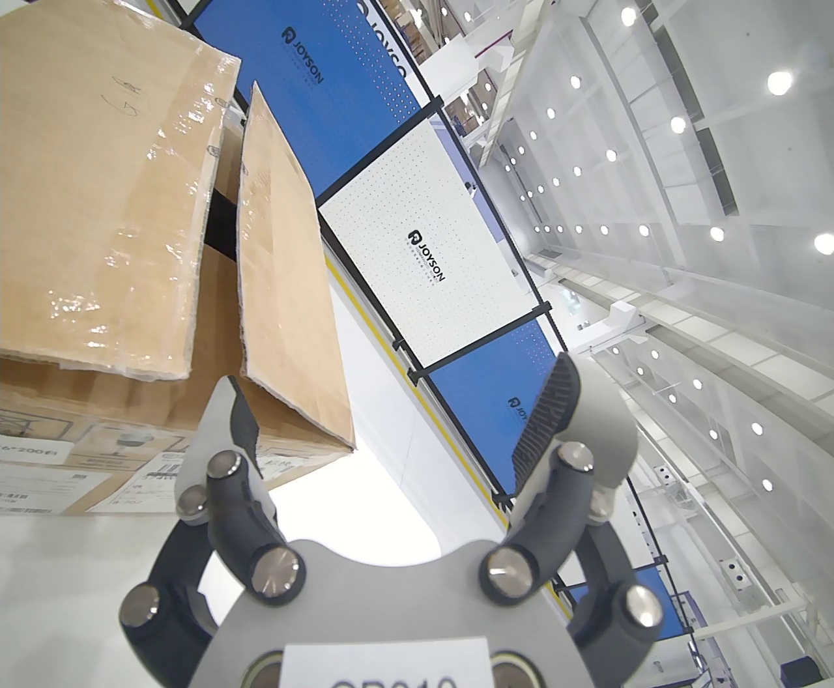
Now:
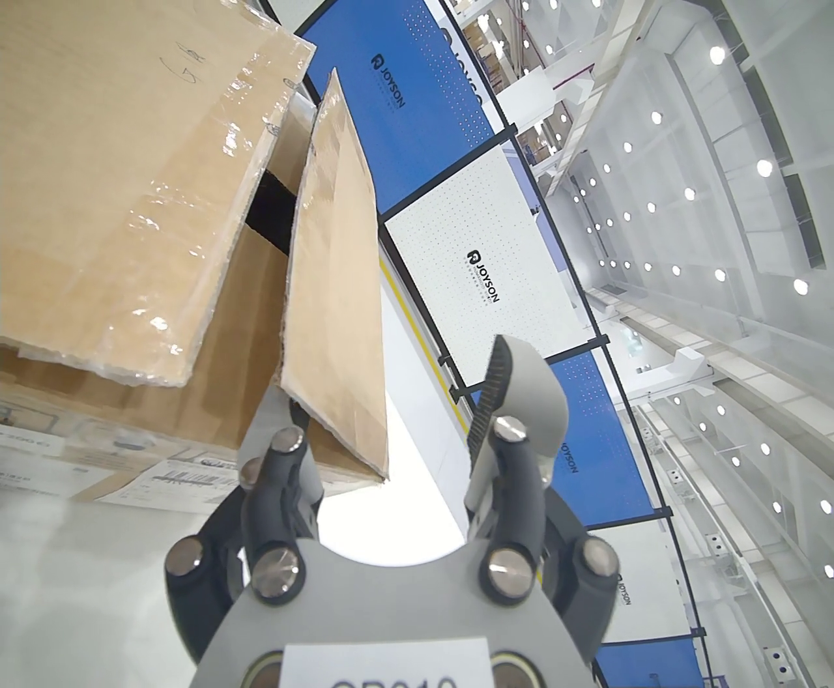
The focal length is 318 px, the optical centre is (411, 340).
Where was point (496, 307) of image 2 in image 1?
[442, 286]
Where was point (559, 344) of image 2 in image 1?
[506, 316]
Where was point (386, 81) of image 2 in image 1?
[300, 56]
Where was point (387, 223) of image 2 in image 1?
[321, 209]
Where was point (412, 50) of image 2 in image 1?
[324, 21]
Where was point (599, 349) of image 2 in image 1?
[543, 316]
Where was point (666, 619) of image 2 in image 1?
[630, 550]
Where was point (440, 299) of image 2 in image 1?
[387, 283]
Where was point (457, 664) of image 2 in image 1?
on the gripper
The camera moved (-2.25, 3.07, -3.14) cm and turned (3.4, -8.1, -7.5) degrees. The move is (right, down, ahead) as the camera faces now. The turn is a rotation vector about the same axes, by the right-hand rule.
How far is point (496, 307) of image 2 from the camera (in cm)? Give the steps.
In image 1: (442, 286)
Lens distortion: small
Without the rotation = (442, 286) rotated by (-3.4, 8.1, 7.5) degrees = (494, 312)
Shift in y = 312 - 307 = 5 px, too small to triangulate
Depth ≈ 230.4 cm
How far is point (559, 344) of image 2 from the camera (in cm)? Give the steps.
In image 1: (506, 316)
Lens distortion: small
Without the rotation = (506, 316) rotated by (-3.4, 8.1, 7.5) degrees = (558, 350)
Shift in y = 350 - 344 = 6 px, too small to triangulate
Depth ≈ 220.3 cm
